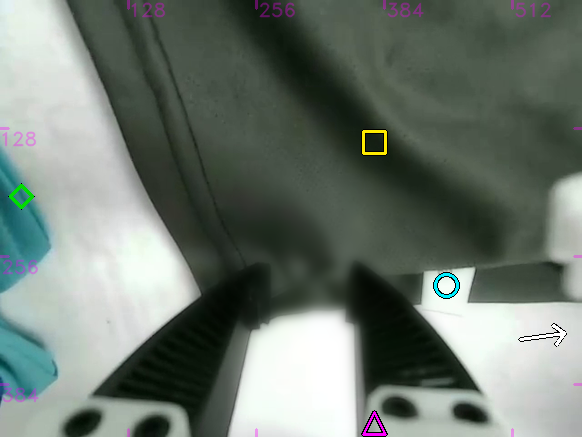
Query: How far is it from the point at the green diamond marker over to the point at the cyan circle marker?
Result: 15.3 cm
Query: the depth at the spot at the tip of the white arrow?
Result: 17.2 cm
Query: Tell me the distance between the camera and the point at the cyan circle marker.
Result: 15.7 cm
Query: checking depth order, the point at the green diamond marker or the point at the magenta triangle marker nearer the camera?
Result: the point at the magenta triangle marker
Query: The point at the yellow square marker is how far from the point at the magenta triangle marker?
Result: 8.7 cm
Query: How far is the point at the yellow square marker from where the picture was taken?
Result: 13.3 cm
